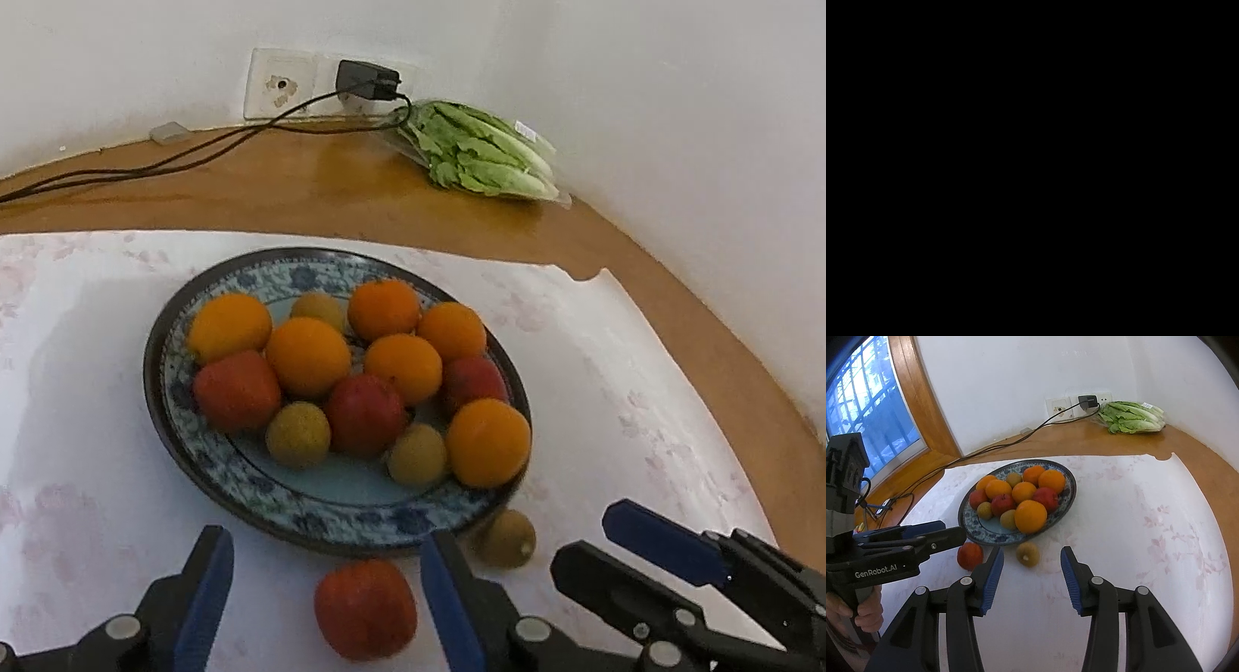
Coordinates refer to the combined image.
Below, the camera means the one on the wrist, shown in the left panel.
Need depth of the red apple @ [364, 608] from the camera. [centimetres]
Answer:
It's 12.0 cm away.
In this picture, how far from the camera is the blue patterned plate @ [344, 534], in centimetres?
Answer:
14.8 cm, roughly.
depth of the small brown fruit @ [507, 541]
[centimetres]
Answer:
16.1 cm.
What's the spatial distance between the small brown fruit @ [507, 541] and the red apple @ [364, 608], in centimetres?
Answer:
It comes to 6.5 cm.
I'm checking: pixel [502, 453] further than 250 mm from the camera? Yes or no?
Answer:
No
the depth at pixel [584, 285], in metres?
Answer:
Around 0.397 m.
